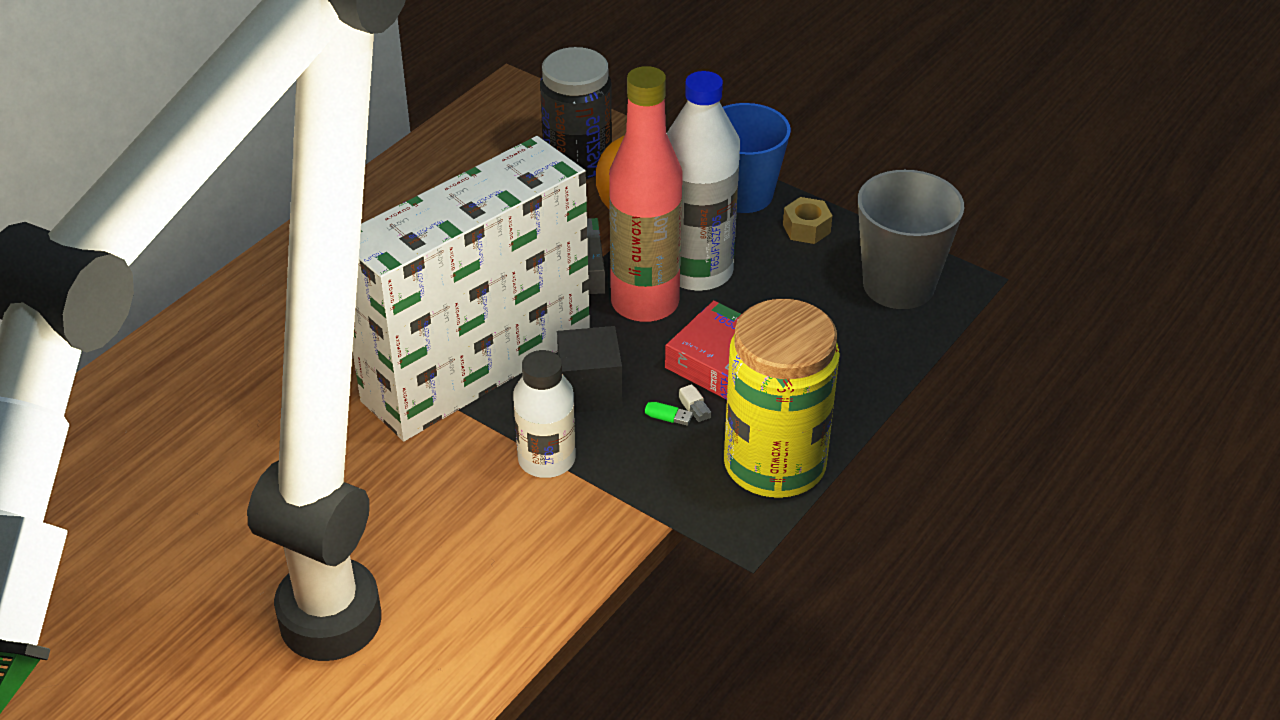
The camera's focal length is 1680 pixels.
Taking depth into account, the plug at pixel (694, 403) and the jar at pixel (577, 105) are 0.33 metres apart.
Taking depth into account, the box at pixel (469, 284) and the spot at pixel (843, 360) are 0.33 metres apart.
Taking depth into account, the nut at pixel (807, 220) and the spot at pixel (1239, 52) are 1.83 metres apart.
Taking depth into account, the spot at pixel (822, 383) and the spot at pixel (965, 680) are 0.94 metres apart.
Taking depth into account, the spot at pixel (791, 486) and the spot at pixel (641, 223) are 0.25 metres apart.
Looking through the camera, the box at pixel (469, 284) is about 1.30 metres away.
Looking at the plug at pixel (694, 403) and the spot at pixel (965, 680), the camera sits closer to the plug at pixel (694, 403).
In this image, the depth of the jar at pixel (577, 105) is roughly 1.53 metres.
